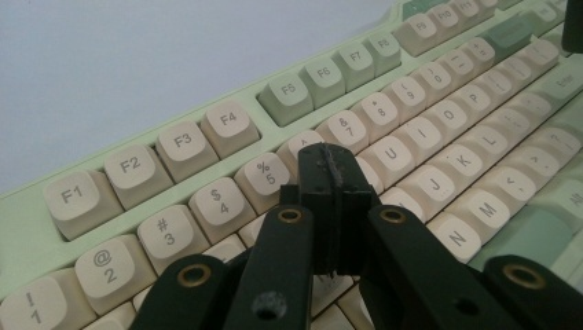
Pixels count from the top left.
> Compute the depth of pixel (43, 219) in camera coordinates.
The camera is 9.6 centimetres from pixel (43, 219).
> In this picture, how far from the camera is pixel (128, 105)?
16.2 centimetres or so.
> Pick the farther one: pixel (189, 88) or pixel (410, 87).
pixel (189, 88)
> From the camera's point of view, is pixel (524, 171) more than 20 centimetres away?
no
> depth from camera for pixel (404, 154)
I'd estimate 11.7 centimetres.
> I want to know how far pixel (348, 96) is from the camera.
About 13.4 centimetres from the camera.
